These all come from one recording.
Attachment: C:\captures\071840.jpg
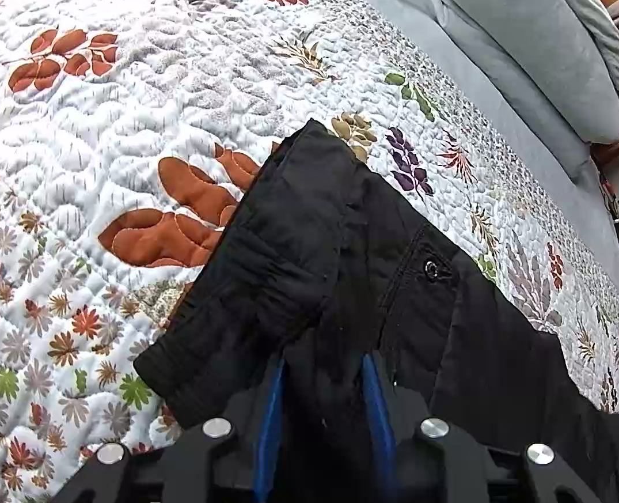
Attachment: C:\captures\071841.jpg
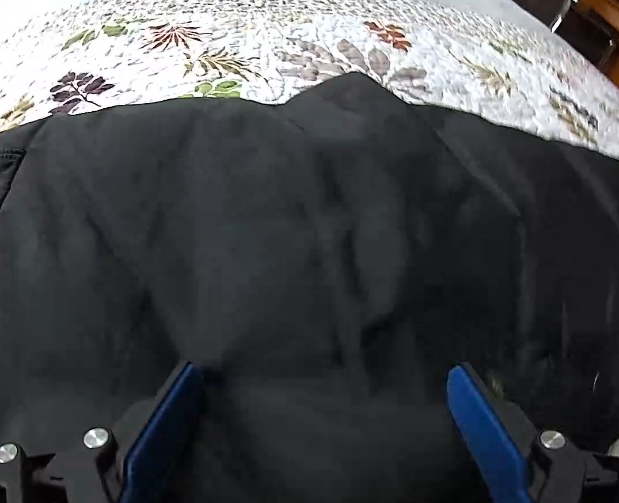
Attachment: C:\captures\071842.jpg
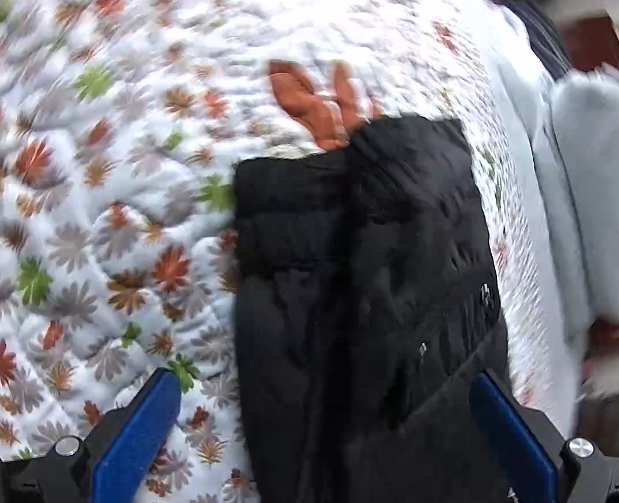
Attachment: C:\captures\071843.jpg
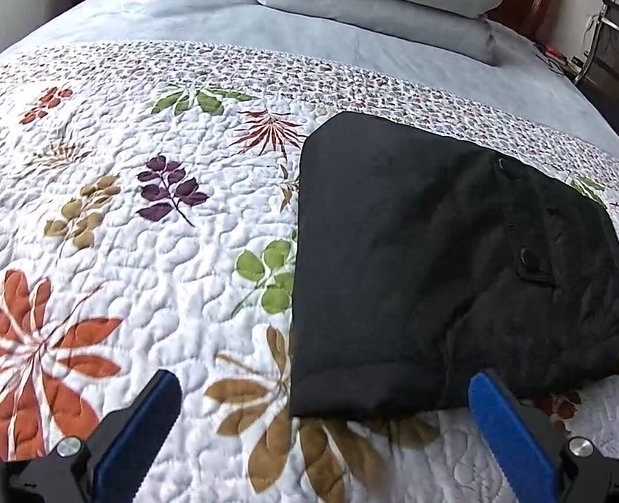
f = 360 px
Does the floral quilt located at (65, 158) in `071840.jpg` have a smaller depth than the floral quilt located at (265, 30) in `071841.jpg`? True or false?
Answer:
true
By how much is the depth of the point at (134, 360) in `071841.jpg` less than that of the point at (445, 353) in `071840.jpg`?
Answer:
3.7 inches
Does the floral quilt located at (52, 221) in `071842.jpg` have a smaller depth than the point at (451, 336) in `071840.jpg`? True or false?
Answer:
true
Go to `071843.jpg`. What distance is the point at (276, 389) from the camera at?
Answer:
7.9 inches
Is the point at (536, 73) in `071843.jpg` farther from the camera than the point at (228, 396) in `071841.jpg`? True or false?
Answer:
true
